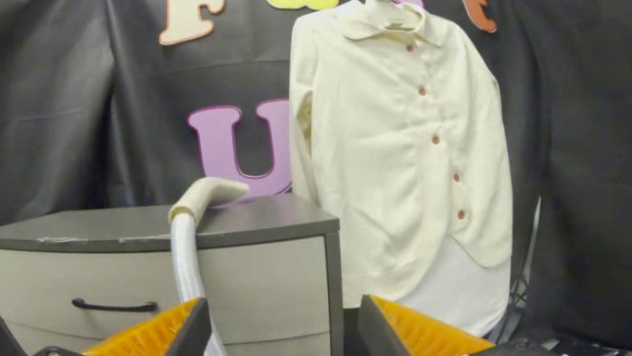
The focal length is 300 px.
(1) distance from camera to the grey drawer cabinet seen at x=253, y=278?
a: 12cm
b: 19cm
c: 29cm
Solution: c
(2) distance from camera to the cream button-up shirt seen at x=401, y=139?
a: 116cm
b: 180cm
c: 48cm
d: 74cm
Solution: c
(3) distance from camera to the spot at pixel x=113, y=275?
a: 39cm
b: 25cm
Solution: b
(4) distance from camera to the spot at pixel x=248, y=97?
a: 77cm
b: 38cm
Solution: a
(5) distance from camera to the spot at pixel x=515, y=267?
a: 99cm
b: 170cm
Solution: a
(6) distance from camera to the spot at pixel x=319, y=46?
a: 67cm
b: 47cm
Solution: b
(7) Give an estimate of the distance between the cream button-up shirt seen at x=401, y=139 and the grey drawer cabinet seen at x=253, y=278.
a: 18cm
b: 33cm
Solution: b
